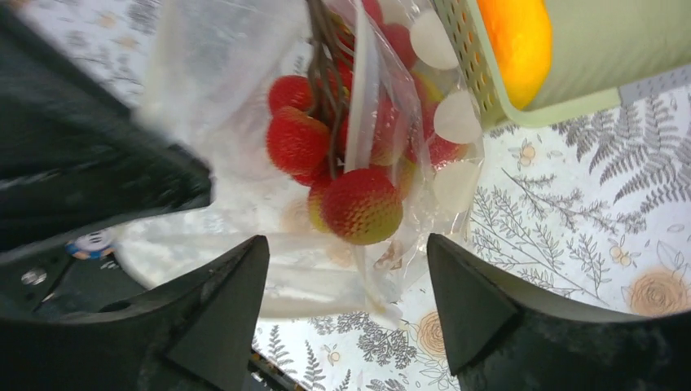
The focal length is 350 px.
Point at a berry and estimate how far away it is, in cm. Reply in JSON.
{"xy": [361, 201], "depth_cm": 15.2}
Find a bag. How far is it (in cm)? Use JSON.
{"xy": [234, 45], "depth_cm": 30.6}
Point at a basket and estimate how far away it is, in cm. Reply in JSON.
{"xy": [622, 41], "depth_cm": 27.8}
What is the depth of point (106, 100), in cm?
10.1
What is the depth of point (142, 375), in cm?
6.2
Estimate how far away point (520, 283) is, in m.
0.091
